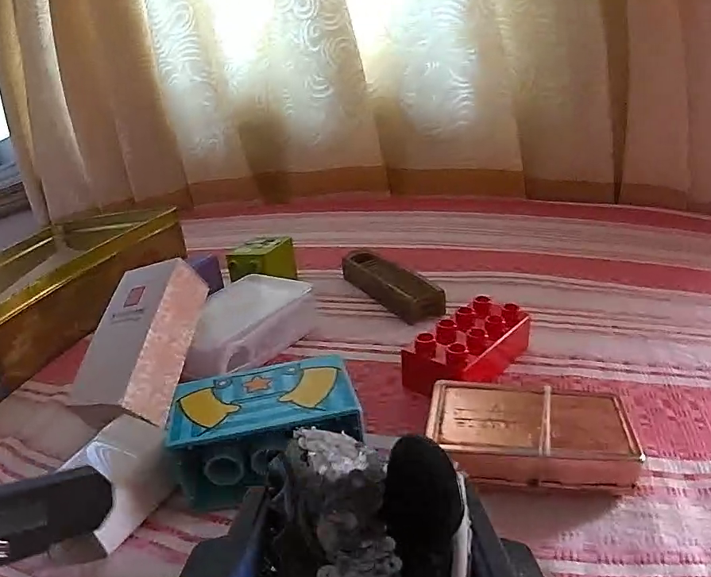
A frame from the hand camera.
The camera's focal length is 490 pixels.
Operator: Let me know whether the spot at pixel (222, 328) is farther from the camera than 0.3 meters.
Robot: no
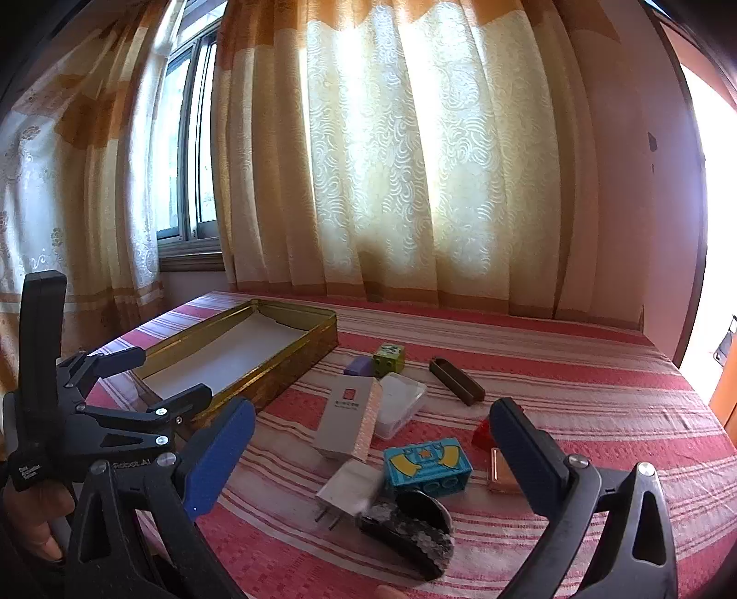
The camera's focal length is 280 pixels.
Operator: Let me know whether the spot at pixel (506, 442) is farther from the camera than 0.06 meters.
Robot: yes
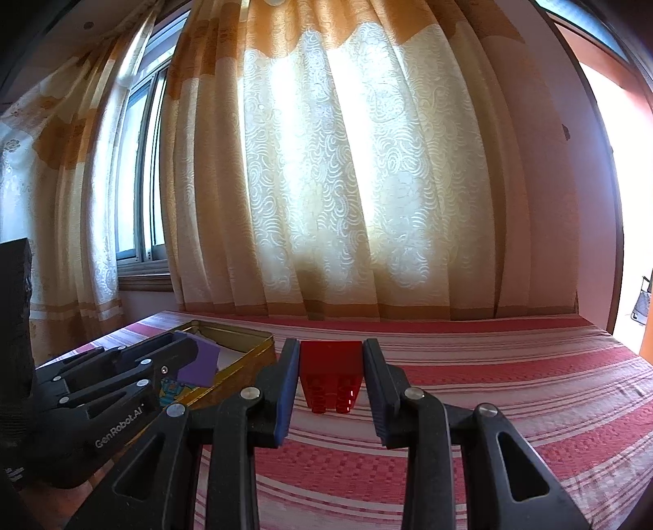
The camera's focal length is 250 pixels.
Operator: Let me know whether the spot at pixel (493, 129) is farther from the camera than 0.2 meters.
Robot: yes
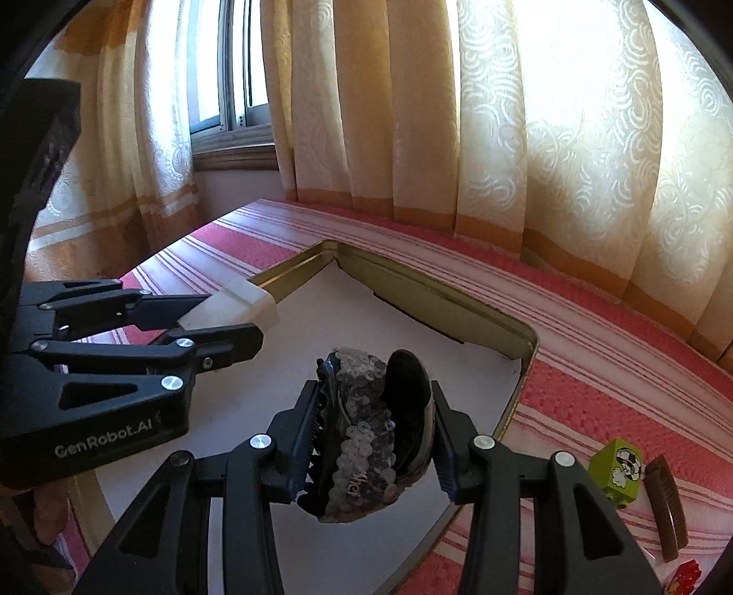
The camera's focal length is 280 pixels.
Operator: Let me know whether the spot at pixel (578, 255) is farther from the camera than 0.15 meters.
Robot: yes
